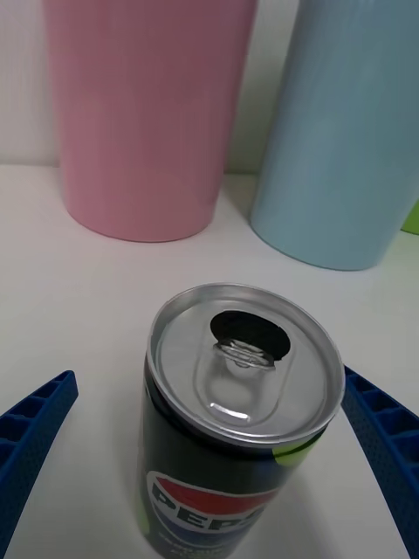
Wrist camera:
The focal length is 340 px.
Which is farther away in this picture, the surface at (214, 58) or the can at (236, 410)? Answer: the surface at (214, 58)
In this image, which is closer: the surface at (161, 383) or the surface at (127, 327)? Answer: the surface at (161, 383)
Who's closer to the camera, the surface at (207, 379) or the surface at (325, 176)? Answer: the surface at (207, 379)
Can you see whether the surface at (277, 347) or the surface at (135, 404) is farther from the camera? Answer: the surface at (135, 404)
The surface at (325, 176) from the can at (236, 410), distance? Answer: about 0.246 m
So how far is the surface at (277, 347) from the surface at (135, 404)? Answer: about 0.118 m
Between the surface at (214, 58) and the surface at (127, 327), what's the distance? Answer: about 0.193 m
